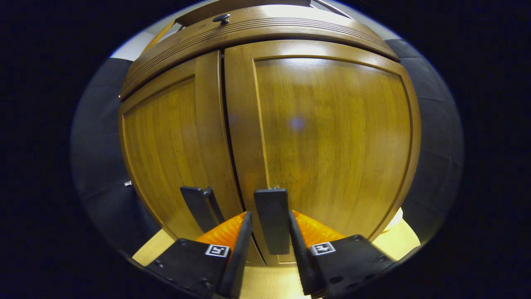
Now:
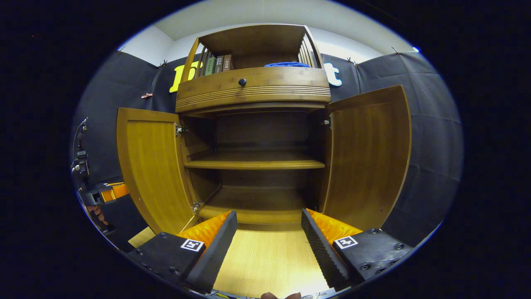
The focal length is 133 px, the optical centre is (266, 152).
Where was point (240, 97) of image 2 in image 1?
[213, 39]
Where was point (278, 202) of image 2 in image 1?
hidden
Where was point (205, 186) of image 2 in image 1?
hidden
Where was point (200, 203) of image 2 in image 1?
hidden
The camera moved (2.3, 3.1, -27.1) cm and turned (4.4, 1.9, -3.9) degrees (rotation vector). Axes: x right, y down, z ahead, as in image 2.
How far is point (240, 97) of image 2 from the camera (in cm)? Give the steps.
In image 1: (213, 39)
Lens distortion: too large to triangulate
Depth by eye ≈ 37.4 cm
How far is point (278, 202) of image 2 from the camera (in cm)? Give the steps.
In image 1: hidden, so can't triangulate
Depth by eye ≈ 67.5 cm
